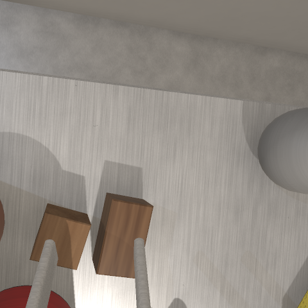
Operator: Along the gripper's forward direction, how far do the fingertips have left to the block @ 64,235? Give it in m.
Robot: 0.048m more.
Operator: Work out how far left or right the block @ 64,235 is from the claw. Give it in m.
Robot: Looks like 0.025m to the left.
